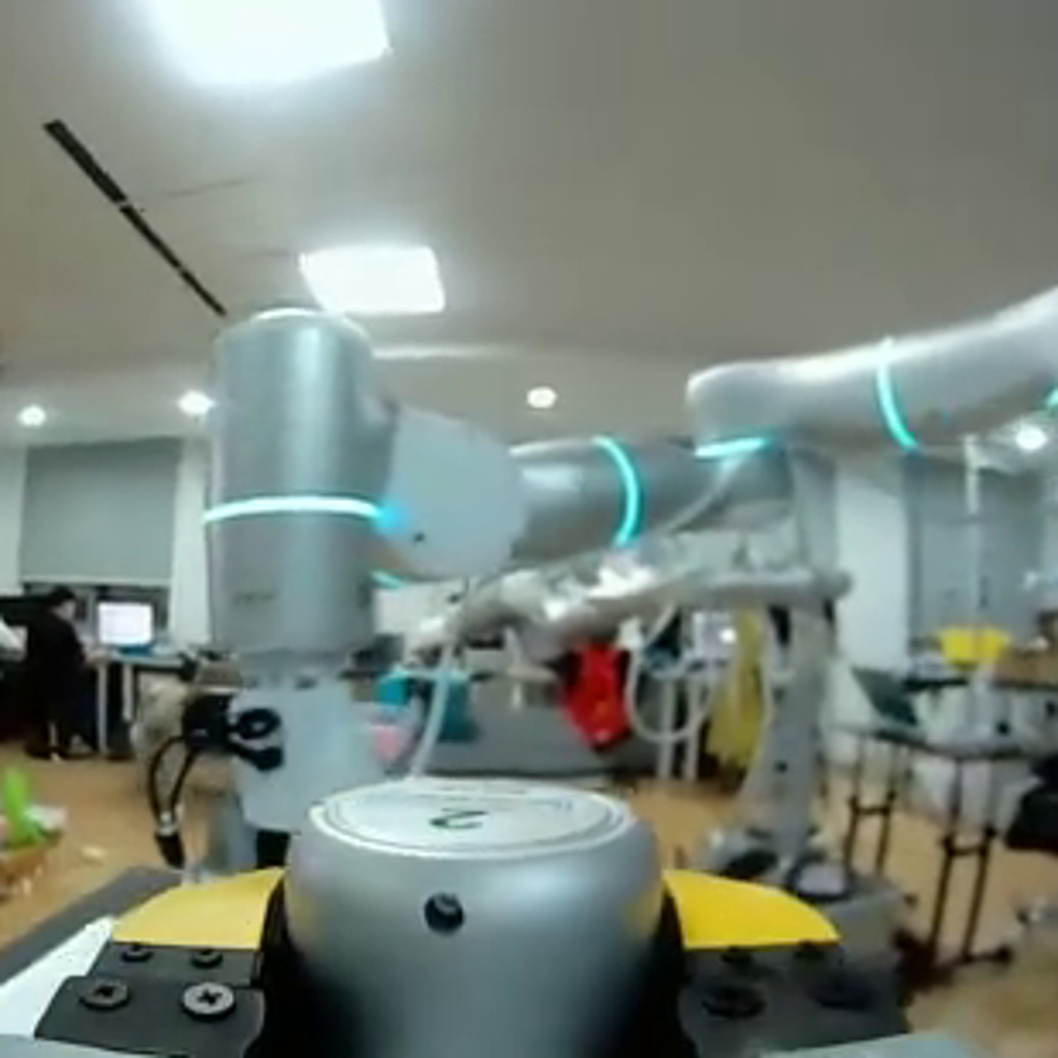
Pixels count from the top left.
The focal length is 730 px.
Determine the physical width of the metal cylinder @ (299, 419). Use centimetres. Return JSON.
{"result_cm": 10}

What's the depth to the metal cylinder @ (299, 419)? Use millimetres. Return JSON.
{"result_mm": 371}

